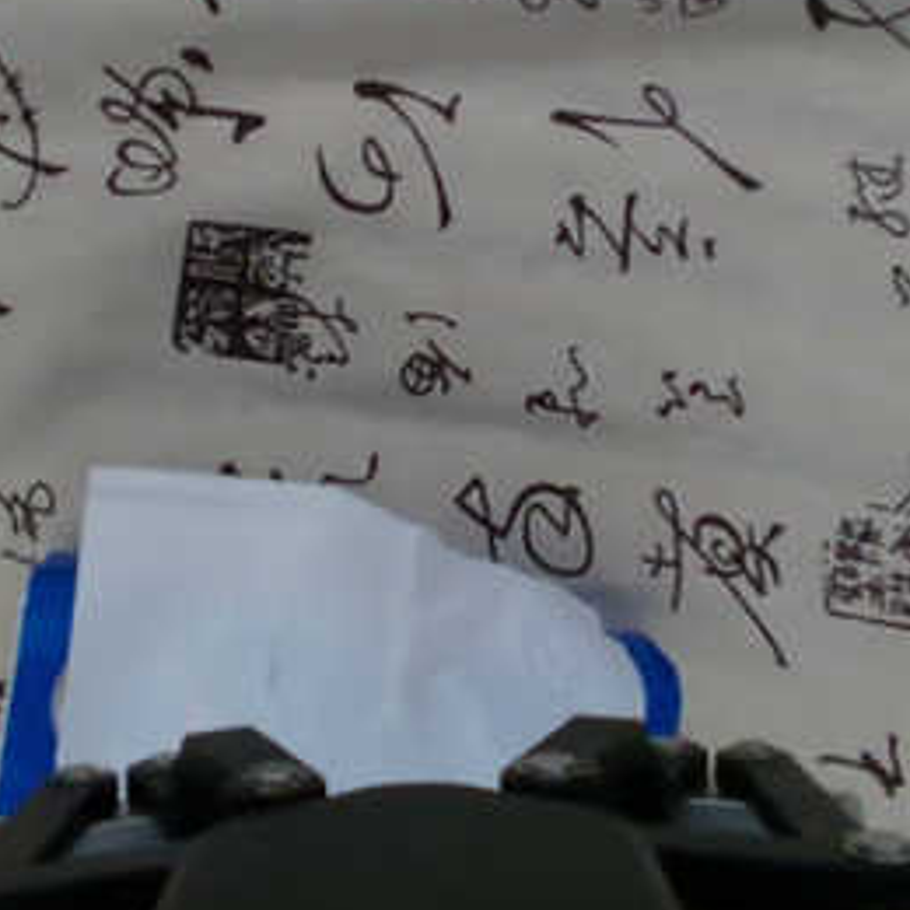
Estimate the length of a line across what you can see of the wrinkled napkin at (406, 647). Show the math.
Physical span ≈ 11.6 cm
Edge pixels: (73, 610), (637, 673)
Span in pixels = √((637 − 73)² + (673 − 610)²) = 568 px
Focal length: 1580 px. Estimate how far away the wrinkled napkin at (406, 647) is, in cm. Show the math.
Distance = focal length × physical span / span in pixels = 1580 × 11.6 / 568 = 32.3 cm
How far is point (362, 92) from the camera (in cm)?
36.3
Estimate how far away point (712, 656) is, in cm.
37.2
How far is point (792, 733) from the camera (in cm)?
37.4
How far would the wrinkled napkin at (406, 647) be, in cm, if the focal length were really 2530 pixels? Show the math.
Distance = focal length × physical span / span in pixels = 2530 × 11.6 / 568 = 51.7 cm
